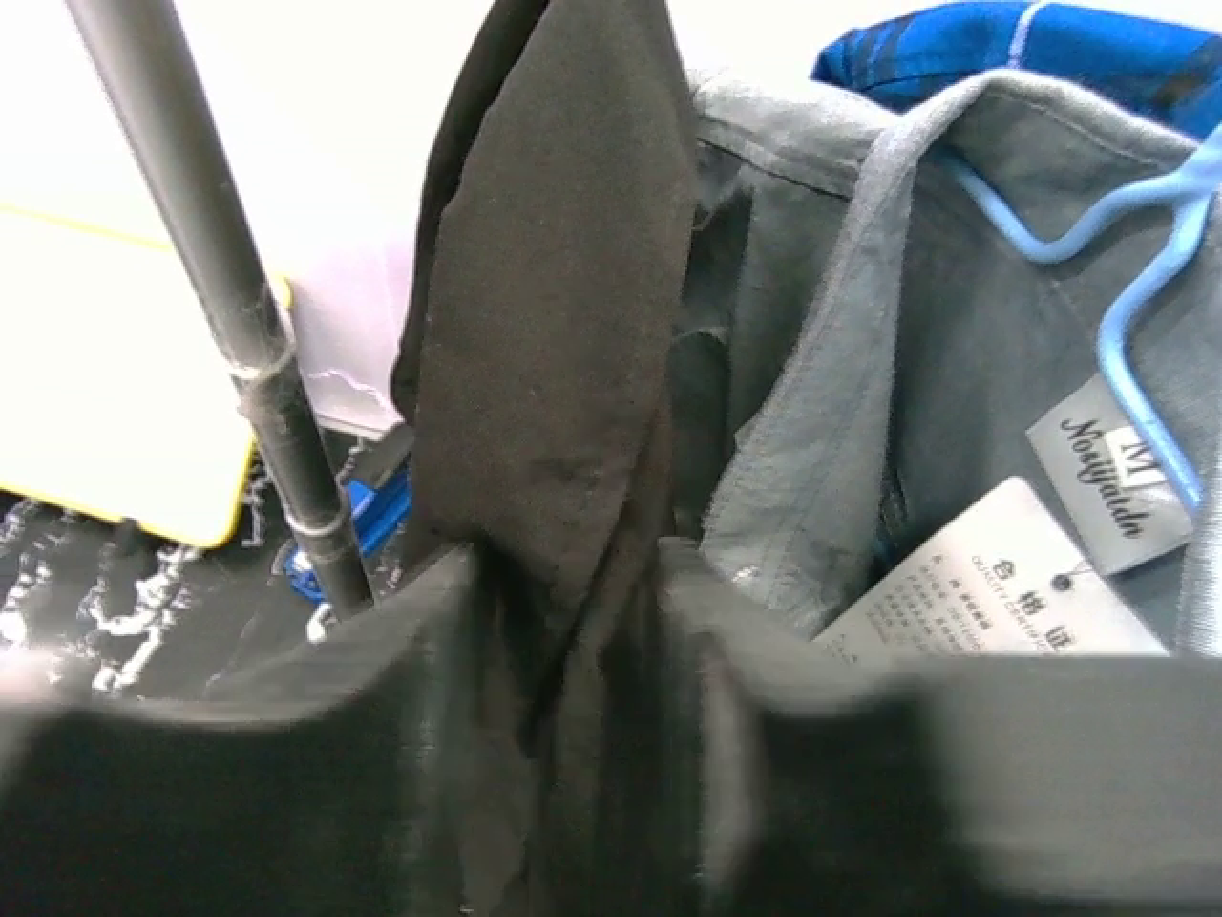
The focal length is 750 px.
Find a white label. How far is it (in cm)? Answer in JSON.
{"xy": [1135, 463], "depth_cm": 12.2}
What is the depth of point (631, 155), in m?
0.105
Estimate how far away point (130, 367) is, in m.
0.564
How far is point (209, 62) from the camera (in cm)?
42.6
